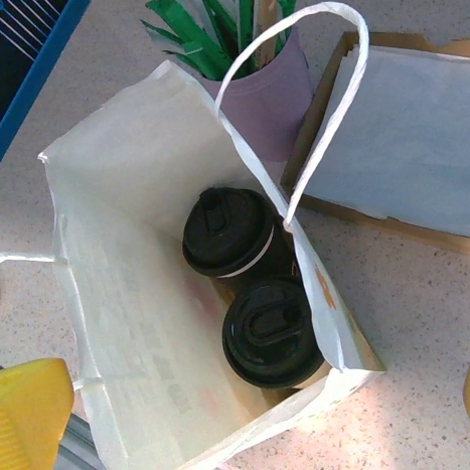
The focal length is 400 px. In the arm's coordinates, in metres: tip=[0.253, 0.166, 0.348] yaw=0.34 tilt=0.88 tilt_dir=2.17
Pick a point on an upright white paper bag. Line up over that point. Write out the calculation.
Upright white paper bag: pixel (128, 289)
Going straight down, the gripper lands at: (322, 382)
Error right in the image ≈ -0.144 m
Error up in the image ≈ 0.064 m
Image right, in the arm's axes = (cos(yaw), sin(yaw)) = (cos(0.34), sin(0.34)) = (0.943, 0.333)
Image up, in the arm's axes = (-sin(yaw), cos(yaw)) = (-0.333, 0.943)
Move = error right × image right + error up × image up = -0.144 × (0.943, 0.333) + 0.064 × (-0.333, 0.943) = (-0.157, 0.012) m
Target = tip + move = (0.253, 0.166) + (-0.157, 0.012) = (0.096, 0.178) m
Length of the move = √((-0.157)² + 0.012²) = 0.157 m
Lined up before the move (within 0.02 m)? 0.157 ≥ 0.02, so no
